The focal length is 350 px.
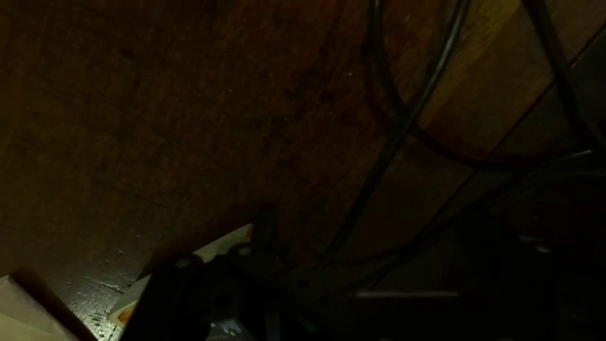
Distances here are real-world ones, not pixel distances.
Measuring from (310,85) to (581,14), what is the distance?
0.431 feet

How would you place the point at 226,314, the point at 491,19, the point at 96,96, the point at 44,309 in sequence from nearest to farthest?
1. the point at 226,314
2. the point at 491,19
3. the point at 96,96
4. the point at 44,309

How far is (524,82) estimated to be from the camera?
17.6 centimetres

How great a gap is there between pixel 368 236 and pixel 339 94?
9.2 cm

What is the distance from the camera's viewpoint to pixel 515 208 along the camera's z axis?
0.672 ft

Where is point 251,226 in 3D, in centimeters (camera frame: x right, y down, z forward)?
(-3.4, 3.4, 21.8)

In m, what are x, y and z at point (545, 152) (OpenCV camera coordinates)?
(0.131, -0.011, 0.190)

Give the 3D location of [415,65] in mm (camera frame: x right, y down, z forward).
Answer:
(56, -55, 176)

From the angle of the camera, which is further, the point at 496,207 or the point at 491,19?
the point at 496,207

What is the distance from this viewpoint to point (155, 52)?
183 mm

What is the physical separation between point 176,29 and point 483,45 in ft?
0.503

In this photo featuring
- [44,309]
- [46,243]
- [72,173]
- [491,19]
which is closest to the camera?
[491,19]

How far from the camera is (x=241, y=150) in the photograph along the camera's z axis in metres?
0.202

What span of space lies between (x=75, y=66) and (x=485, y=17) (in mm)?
212

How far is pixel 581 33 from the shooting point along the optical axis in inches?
6.53

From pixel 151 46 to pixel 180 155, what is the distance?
0.061m

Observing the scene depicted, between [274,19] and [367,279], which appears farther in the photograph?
[367,279]

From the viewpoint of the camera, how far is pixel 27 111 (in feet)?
0.664

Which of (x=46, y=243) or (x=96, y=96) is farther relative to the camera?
(x=46, y=243)

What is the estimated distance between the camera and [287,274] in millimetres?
96

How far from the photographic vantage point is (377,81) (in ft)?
0.594

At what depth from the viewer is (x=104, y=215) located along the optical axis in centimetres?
22.9

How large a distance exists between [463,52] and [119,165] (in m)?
0.204
